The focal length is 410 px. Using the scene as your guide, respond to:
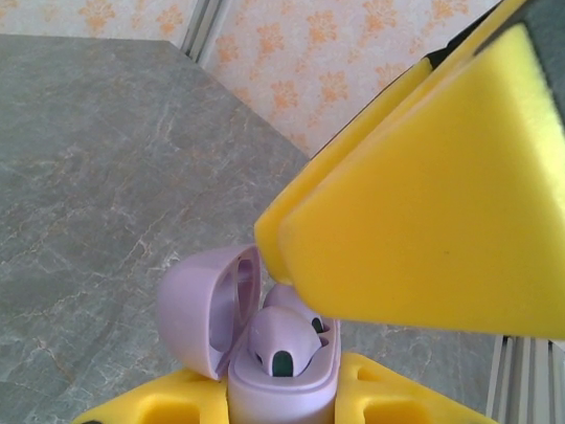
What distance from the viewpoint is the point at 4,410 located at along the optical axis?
229mm

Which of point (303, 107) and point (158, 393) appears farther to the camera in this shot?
point (303, 107)

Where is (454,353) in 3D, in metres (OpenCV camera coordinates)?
(0.202, 0.166, 0.478)

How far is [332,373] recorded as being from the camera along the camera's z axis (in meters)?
0.071

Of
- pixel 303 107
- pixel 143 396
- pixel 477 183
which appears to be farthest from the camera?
pixel 303 107

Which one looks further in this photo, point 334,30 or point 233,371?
point 334,30

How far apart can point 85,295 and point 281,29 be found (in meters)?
0.557

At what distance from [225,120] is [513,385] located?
1.723 feet

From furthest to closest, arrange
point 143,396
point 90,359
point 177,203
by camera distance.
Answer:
point 177,203 > point 90,359 > point 143,396

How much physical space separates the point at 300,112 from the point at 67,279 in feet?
1.664

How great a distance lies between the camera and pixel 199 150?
1.726 ft

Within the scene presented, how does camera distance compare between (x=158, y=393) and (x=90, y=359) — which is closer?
(x=158, y=393)

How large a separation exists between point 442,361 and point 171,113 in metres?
0.456

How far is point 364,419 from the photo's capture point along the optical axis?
67 mm

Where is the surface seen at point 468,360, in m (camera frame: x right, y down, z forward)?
(0.220, 0.176, 0.481)

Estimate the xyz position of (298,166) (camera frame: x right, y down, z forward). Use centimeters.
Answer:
(2.5, -6.8, 62.8)

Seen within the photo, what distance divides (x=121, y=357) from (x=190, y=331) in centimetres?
25.1

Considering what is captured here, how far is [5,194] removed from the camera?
33.6 centimetres

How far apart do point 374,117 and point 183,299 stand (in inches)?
2.23

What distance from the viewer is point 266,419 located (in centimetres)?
6.6

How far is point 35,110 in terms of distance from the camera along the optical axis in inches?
16.89

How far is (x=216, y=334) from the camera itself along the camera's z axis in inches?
3.03

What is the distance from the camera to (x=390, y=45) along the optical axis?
2.023ft
